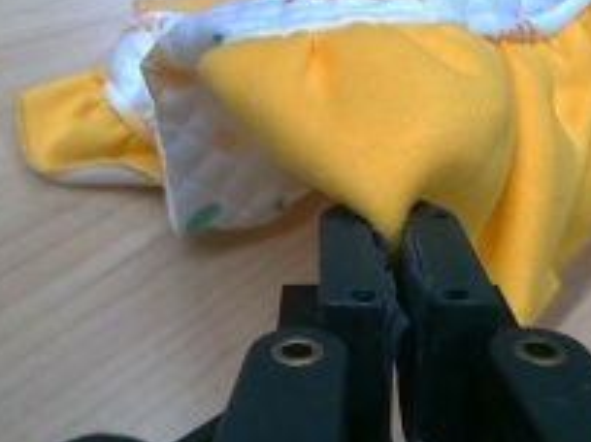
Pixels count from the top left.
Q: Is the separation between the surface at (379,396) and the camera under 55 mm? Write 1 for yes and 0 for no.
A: 0
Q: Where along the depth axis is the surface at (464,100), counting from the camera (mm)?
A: Approximately 116 mm.
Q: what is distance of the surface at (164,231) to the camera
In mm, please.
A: Approximately 214 mm.
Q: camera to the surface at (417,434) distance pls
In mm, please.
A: Approximately 82 mm.
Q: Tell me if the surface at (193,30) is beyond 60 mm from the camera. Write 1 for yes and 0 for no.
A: 1
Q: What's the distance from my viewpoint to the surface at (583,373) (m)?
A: Approximately 0.066 m.
